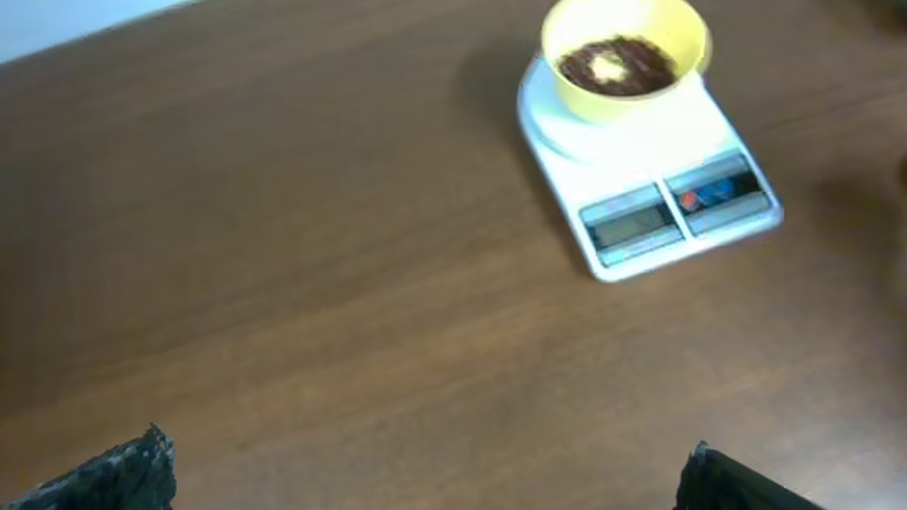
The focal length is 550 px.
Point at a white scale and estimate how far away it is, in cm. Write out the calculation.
Pixel: (660, 185)
Edges: (554, 192), (719, 111)
Size in pixels = sqrt((719 - 554)^2 + (192 - 111)^2) = 184 px
Actual size ≈ 15.4 cm
Distance from the camera = focal length * actual size / size in pixels = 550 * 15.4 / 184 = 46.0 cm
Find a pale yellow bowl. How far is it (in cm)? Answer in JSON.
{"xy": [611, 9], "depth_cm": 44.0}
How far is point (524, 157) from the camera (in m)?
0.479
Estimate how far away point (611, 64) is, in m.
0.453
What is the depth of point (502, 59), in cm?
52.8
